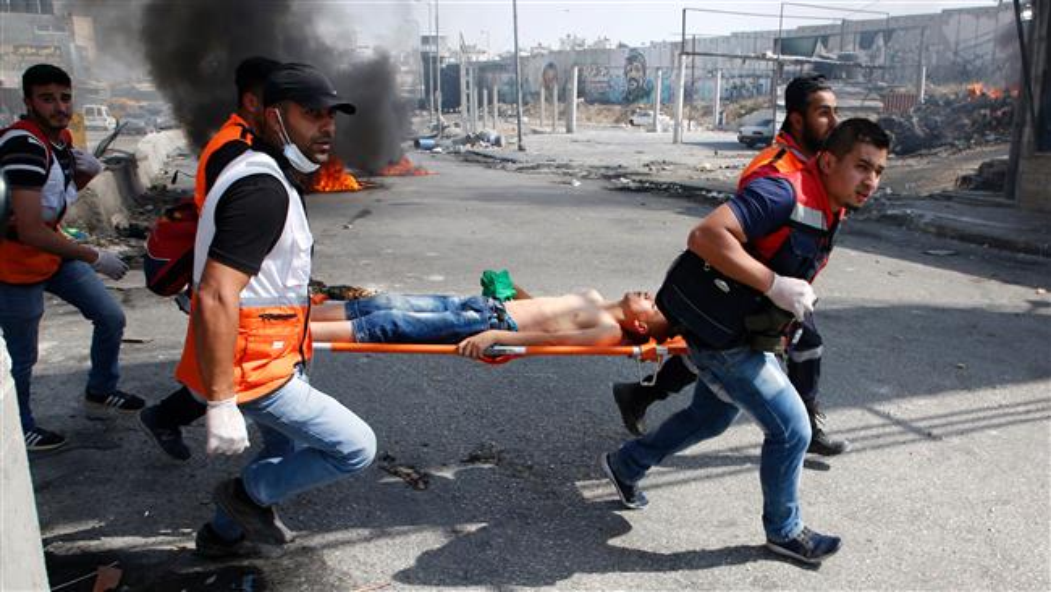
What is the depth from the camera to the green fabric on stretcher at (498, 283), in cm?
433.2
